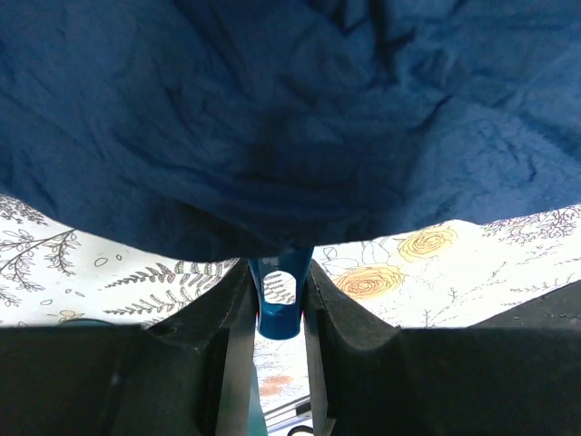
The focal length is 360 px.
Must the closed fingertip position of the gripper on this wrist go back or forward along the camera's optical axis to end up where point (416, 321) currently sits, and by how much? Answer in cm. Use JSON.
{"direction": "forward", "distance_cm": 8.5}

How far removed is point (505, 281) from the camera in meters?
0.199

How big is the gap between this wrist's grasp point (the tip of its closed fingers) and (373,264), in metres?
0.051

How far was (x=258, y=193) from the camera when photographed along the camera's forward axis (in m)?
0.097

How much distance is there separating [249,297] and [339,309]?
0.025 meters

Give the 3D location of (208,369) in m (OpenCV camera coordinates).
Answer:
(-0.010, 0.020, 0.047)

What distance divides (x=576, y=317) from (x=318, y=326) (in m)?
0.275

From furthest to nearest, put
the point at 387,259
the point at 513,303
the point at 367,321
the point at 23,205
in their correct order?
the point at 513,303, the point at 387,259, the point at 23,205, the point at 367,321

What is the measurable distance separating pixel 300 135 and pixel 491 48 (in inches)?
2.01

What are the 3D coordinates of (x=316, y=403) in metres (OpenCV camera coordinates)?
(0.006, 0.032, 0.063)

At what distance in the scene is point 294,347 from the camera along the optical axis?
0.254 metres

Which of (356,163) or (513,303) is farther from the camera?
(513,303)

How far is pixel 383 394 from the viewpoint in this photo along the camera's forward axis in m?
0.032

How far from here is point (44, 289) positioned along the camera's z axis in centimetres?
16.6

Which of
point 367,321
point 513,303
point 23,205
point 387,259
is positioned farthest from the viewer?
point 513,303

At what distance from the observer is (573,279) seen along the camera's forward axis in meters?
0.203

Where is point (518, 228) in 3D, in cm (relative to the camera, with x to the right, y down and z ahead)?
(10.6, 0.3, 15.8)

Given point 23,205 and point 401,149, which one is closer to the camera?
point 401,149

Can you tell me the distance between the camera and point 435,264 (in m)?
0.177

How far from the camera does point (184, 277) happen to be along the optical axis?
16.8cm

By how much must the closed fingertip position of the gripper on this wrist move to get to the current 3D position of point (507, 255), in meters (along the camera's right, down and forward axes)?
(0.114, -0.001, 0.027)

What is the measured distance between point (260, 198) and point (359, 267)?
93 mm

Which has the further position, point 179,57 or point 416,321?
point 416,321

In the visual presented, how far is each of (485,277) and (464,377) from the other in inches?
7.39

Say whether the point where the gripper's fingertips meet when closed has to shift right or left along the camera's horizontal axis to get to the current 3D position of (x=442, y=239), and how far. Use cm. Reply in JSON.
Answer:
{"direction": "right", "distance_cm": 7.3}

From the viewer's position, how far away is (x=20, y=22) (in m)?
0.075

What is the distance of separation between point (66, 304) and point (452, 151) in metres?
0.188
